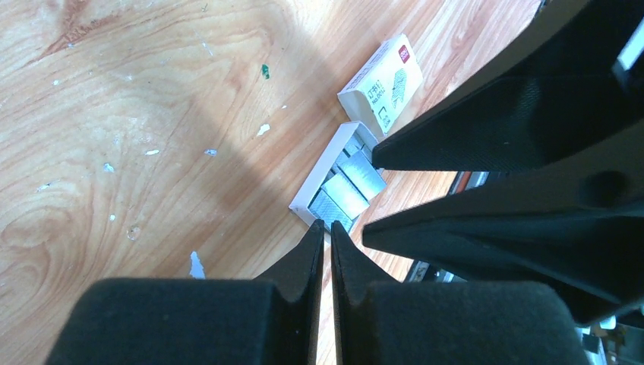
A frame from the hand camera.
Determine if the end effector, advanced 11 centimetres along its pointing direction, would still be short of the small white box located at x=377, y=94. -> no
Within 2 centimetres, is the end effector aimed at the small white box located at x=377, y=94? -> no
